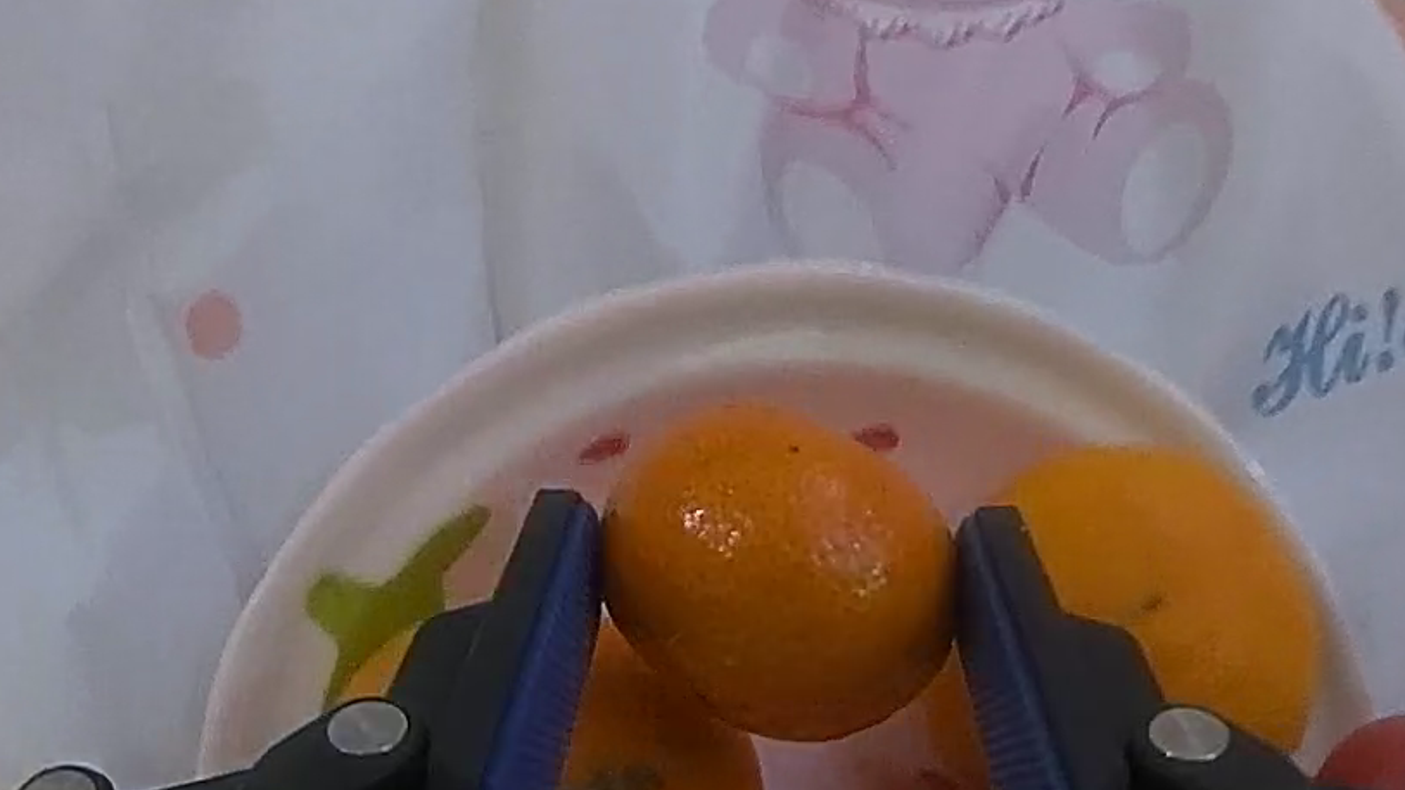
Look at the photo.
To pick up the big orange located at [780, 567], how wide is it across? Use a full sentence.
The real width of the big orange located at [780, 567] is roughly 40mm.
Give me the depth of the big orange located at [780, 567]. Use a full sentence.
The range from the camera to the big orange located at [780, 567] is 104mm.
